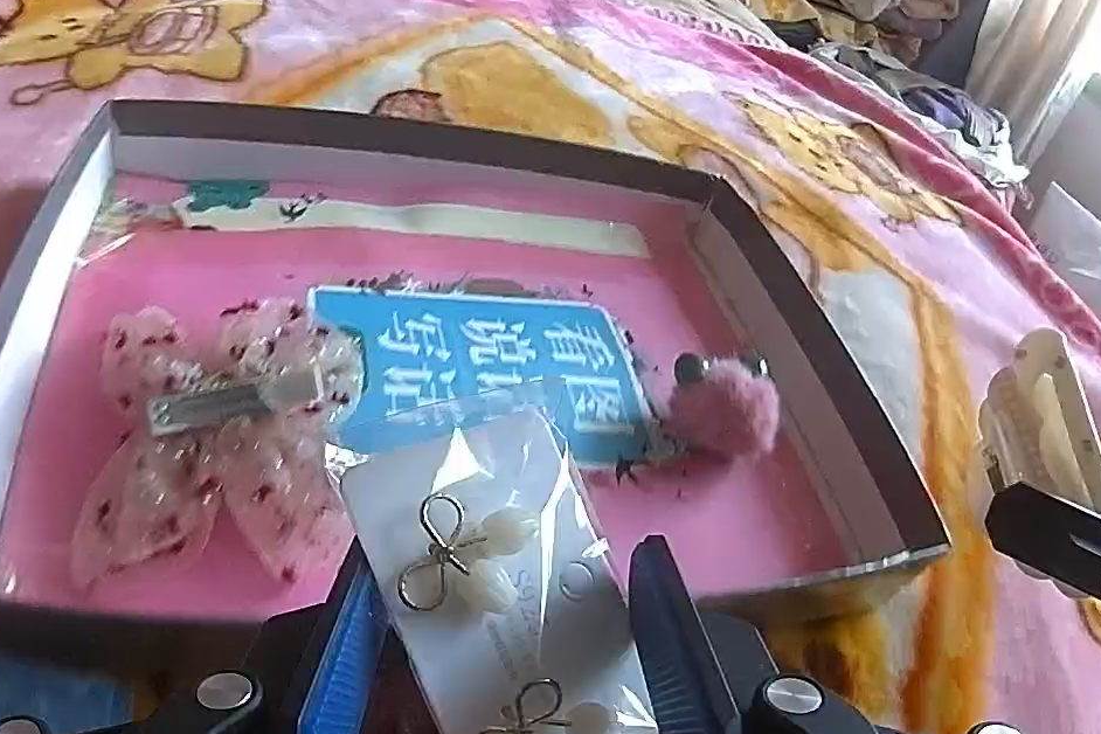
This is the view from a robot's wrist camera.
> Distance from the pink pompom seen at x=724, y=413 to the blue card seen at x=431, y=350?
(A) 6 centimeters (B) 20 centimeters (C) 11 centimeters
C
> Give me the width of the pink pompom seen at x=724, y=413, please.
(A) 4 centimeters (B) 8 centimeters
A
